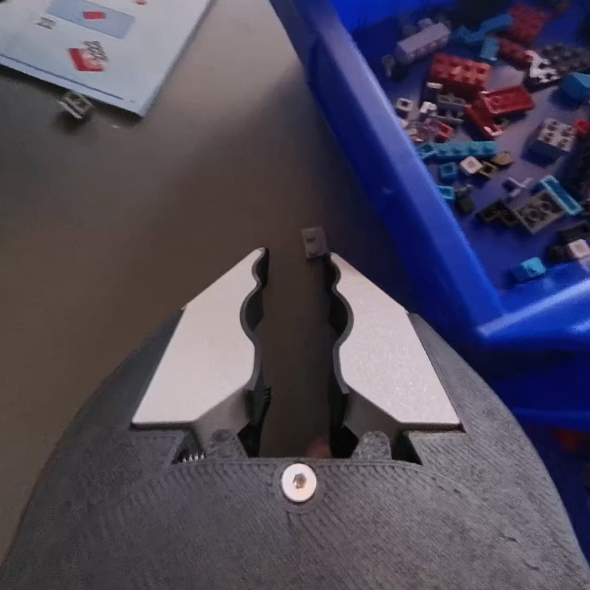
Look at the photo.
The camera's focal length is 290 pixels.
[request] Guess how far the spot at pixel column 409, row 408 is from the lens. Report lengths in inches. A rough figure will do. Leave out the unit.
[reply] 3
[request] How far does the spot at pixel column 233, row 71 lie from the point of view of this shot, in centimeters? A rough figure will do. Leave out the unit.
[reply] 18
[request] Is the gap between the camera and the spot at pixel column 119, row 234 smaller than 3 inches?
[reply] nope
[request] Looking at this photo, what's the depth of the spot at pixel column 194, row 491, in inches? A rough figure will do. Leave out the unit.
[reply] 2
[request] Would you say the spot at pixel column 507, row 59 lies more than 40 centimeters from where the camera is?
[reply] nope
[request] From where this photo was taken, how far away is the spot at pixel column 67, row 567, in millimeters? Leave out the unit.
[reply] 44
